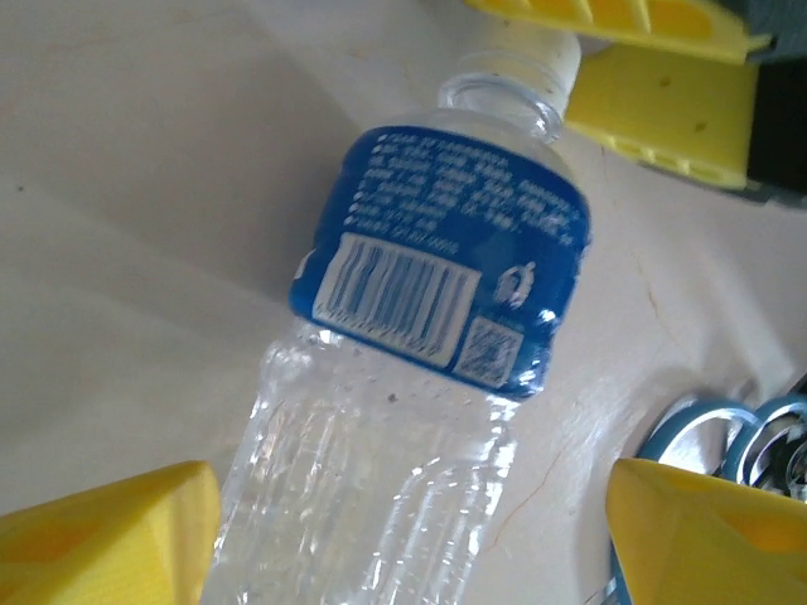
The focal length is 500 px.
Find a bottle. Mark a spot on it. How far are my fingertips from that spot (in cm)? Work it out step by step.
Where the fingertips would meet: at (412, 486), depth ≈ 9.4 cm
Bottle: at (435, 280), depth ≈ 9.0 cm
Ahead = object depth - fingertip depth = 9.0 - 9.4 = -0.4 cm
Right of the fingertips ≈ 0.4 cm
Down from the fingertips ≈ -3.9 cm
Total distance = √(ahead² + right² + down²) = √((-0.4)² + 0.4² + (-3.9)²) = 3.9 cm
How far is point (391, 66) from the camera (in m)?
0.14
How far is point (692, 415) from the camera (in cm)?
23.8
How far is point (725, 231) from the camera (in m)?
0.24
